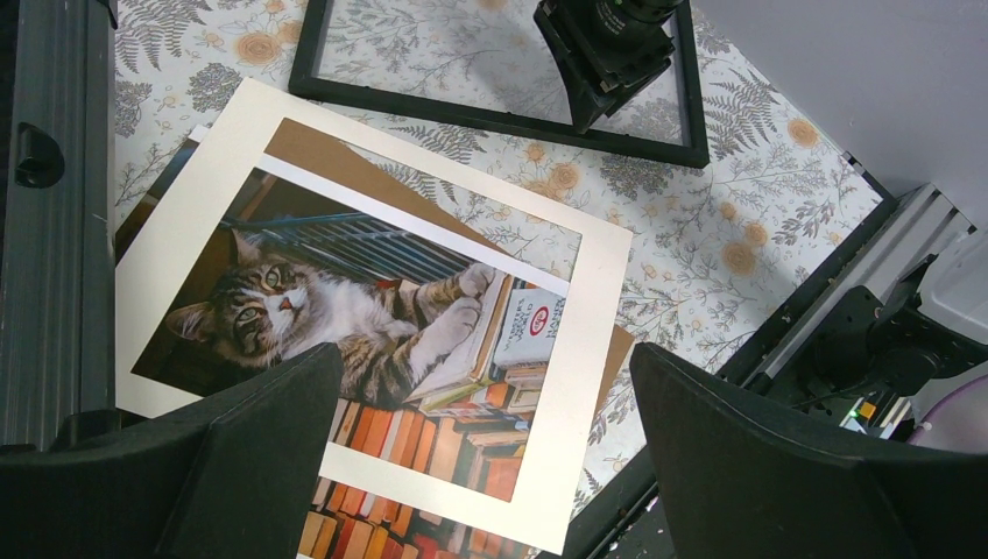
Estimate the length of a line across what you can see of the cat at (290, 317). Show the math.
Actual size ≈ 21.8 cm
Opposite edges: (192, 304), (462, 340)
Apparent size = √((462 - 192)² + (340 - 304)²) = 272 px
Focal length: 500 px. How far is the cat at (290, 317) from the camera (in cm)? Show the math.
Depth = focal length · actual size / apparent size = 500 · 21.8 / 272 = 40.1 cm
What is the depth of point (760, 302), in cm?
51.3
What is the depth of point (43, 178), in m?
0.232
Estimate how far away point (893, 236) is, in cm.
58.3
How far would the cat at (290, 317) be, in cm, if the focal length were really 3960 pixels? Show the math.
Depth = focal length · actual size / apparent size = 3960 · 21.8 / 272 = 317.4 cm
